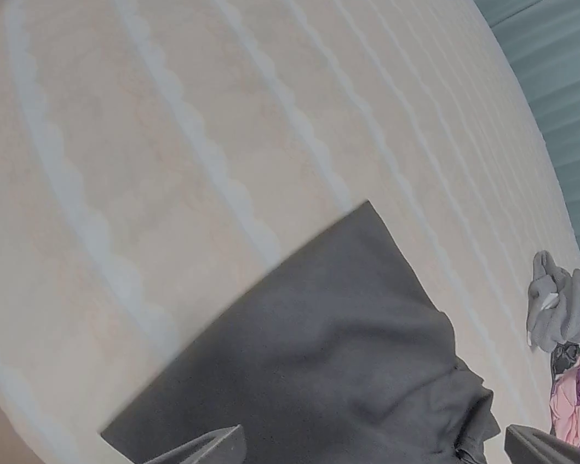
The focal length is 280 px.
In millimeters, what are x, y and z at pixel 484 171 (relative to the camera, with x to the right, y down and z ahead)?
(288, -108, 373)

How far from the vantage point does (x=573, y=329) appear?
0.976ft

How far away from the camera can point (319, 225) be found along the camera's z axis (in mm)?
198

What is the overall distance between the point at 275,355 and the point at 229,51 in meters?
0.208

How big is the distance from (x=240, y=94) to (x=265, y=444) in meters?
0.212

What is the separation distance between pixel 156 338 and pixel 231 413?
5.1 cm

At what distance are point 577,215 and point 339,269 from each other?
5.452 ft

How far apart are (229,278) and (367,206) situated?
4.55 inches

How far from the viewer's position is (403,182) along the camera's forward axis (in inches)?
10.13

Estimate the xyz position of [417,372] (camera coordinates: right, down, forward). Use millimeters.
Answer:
(88, 100, 172)

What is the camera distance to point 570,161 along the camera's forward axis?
0.962m

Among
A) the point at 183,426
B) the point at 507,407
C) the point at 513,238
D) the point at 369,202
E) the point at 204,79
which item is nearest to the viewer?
the point at 183,426

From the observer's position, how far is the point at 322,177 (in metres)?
0.211

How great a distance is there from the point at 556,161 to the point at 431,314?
1.511 metres

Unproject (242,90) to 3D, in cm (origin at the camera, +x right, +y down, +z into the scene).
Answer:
(-3.6, -9.8, 19.9)

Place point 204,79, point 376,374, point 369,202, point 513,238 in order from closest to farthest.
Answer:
1. point 376,374
2. point 204,79
3. point 369,202
4. point 513,238

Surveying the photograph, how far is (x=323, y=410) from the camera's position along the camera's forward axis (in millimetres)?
137

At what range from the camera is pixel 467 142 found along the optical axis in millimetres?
364

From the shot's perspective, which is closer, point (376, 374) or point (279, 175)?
point (376, 374)

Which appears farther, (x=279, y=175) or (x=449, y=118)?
(x=449, y=118)

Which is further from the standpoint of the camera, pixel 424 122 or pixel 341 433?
pixel 424 122

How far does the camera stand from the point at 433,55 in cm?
39.0

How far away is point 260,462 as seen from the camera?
0.113 meters
